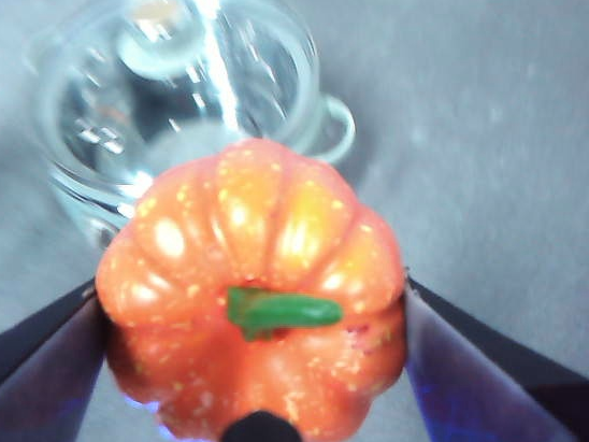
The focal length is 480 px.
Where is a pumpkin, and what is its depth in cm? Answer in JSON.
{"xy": [250, 308], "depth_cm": 10.8}
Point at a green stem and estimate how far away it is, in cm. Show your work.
Location: (283, 311)
Opposite edges: (227, 314), (343, 314)
Size in pixels = 343 - 227 = 116 px
Actual size ≈ 2.6 cm
Depth = focal length * actual size / size in pixels = 480 * 2.6 / 116 = 10.8 cm
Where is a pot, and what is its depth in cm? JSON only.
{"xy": [182, 98], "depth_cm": 51.9}
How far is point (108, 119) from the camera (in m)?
0.492
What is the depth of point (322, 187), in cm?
12.0
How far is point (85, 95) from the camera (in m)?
0.460
